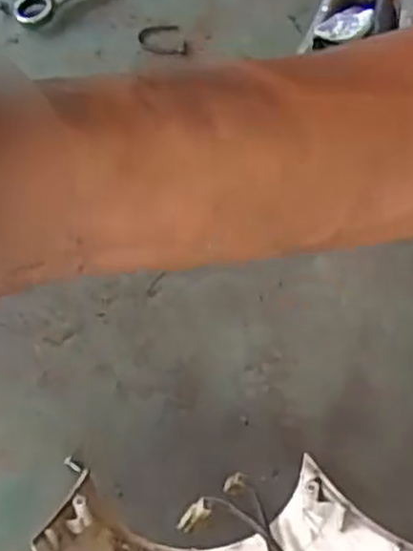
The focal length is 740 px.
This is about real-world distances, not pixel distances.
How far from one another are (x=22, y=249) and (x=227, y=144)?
2.12 inches

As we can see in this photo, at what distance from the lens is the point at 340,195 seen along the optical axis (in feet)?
0.657

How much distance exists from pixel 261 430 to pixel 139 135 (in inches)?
18.22

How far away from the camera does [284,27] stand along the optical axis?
892 millimetres

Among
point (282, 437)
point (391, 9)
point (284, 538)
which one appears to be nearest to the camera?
point (284, 538)

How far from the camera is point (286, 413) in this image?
1.967 ft

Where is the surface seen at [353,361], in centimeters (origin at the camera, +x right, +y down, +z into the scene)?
(12.0, 7.0, 60.9)

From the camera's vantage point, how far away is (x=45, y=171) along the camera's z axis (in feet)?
0.496

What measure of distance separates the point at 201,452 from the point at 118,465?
0.066m

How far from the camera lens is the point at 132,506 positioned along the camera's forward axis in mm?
556

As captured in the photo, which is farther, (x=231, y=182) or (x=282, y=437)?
(x=282, y=437)

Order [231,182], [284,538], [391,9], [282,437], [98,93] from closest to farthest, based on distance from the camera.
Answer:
[98,93] < [231,182] < [284,538] < [282,437] < [391,9]

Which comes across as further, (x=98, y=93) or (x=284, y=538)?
(x=284, y=538)

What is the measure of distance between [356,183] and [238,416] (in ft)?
1.380

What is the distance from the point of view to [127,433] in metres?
0.589

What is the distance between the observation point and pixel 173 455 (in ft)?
1.909

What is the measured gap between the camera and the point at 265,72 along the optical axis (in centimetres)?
18.8

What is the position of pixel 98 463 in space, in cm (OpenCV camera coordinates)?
(-8.3, 14.4, 57.0)

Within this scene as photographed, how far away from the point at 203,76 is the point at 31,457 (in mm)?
460

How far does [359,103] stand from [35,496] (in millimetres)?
460

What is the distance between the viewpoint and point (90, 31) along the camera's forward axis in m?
0.890

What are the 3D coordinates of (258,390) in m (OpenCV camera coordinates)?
(0.042, 0.093, 0.604)
